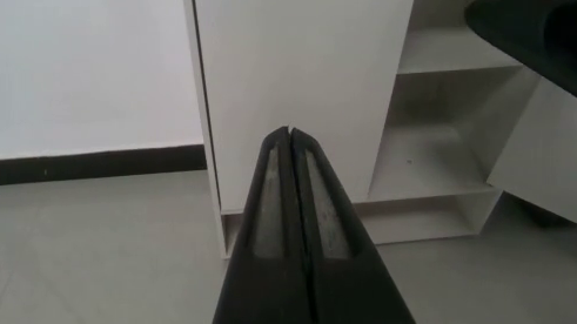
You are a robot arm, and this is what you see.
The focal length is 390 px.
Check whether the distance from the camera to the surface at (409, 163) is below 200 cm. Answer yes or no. Yes
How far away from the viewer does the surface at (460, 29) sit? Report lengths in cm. 72 cm
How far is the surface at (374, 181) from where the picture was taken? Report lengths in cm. 74 cm
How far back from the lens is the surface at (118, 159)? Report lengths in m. 0.87 m
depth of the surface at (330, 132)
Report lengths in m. 0.58 m
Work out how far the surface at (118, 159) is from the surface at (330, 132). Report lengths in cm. 54 cm
